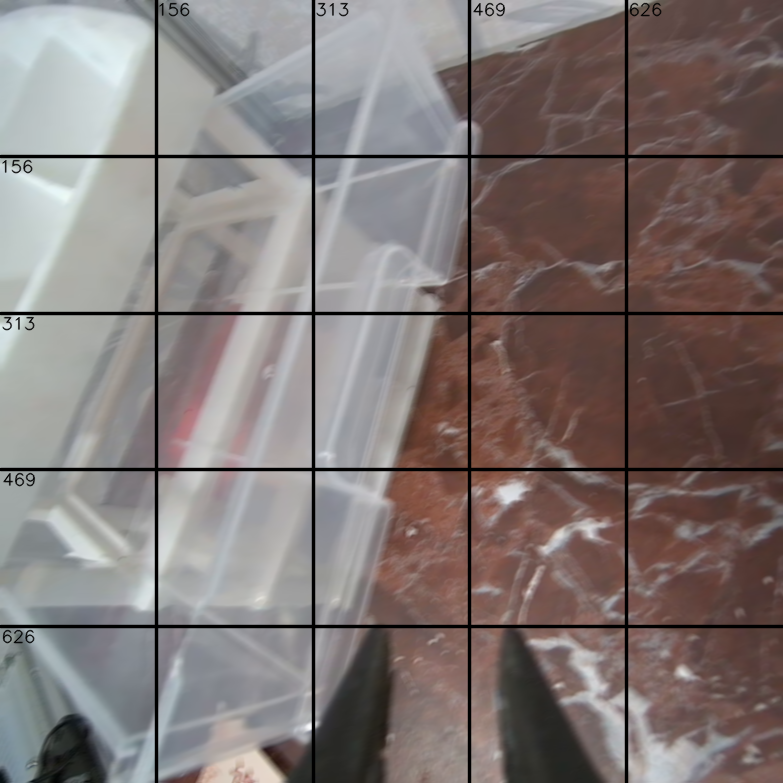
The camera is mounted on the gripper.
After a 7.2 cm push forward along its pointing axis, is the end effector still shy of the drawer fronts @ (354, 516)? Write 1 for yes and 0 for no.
0
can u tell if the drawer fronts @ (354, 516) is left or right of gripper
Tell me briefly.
Easy: left.
